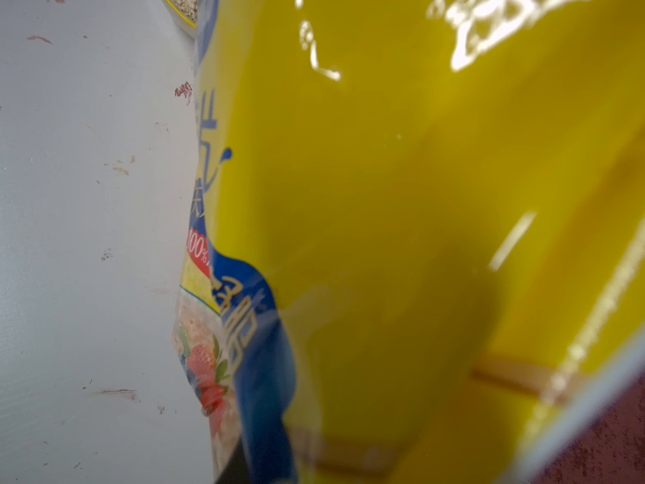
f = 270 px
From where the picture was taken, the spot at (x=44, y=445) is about 172 millimeters away.
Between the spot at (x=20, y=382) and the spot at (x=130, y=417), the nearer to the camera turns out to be the spot at (x=20, y=382).
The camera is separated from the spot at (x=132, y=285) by 200 millimeters.
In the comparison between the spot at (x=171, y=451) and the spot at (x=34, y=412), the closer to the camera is the spot at (x=34, y=412).
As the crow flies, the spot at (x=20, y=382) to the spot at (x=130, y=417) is 75 millimeters.
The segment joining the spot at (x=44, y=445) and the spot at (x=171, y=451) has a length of 86 millimeters.
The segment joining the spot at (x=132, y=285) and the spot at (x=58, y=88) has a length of 139 millimeters.
